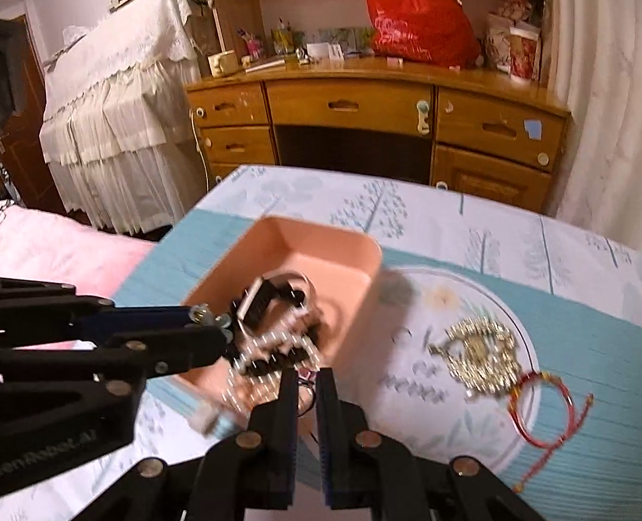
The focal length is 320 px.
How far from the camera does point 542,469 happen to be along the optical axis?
14.8 cm

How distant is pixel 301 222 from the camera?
0.974ft

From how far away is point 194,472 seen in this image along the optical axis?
6.4 centimetres

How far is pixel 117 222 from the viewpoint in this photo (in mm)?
1493

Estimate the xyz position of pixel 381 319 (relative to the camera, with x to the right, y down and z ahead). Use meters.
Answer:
(0.051, 0.049, 0.261)

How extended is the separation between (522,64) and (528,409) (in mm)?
926

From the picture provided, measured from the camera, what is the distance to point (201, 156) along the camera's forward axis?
3.606 ft

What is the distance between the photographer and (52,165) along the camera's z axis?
1582 millimetres

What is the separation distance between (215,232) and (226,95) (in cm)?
77.8

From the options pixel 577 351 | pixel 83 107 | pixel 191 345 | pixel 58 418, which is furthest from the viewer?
pixel 83 107

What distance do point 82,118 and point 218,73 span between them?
0.858 m

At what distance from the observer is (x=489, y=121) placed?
2.160 ft

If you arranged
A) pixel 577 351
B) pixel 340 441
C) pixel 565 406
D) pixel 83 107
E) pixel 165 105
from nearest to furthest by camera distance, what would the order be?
1. pixel 340 441
2. pixel 565 406
3. pixel 577 351
4. pixel 165 105
5. pixel 83 107

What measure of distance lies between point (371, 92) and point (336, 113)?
125mm

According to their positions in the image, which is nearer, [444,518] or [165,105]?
[444,518]

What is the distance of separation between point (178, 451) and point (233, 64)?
1.109 metres

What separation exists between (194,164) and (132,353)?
1.289 meters

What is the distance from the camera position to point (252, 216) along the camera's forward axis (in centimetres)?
39.1

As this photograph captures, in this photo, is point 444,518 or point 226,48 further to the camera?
point 226,48

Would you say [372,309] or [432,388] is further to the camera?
[372,309]

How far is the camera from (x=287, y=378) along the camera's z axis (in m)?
0.109

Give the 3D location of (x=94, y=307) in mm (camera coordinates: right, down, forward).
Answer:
(-97, 18, 111)

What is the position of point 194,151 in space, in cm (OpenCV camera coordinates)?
(-50.7, -45.8, 118.7)
